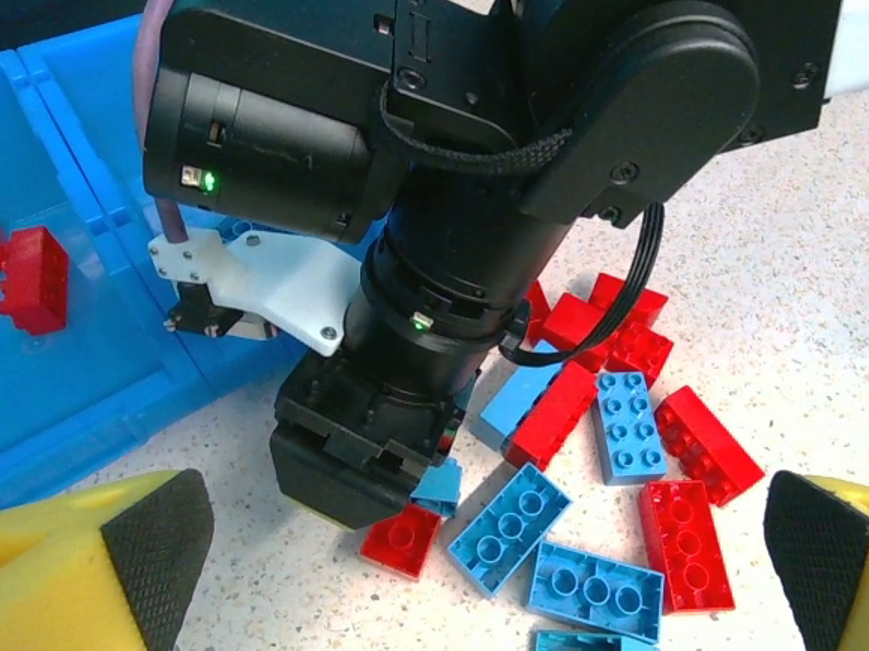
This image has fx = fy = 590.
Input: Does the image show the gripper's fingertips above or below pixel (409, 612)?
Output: Above
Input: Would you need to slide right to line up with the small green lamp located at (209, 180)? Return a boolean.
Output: False
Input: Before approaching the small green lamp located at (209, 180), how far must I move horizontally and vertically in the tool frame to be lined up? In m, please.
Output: left by 0.071; up by 0.031
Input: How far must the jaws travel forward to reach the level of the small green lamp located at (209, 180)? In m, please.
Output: 0.075
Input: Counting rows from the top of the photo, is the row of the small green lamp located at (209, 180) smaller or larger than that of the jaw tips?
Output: Smaller
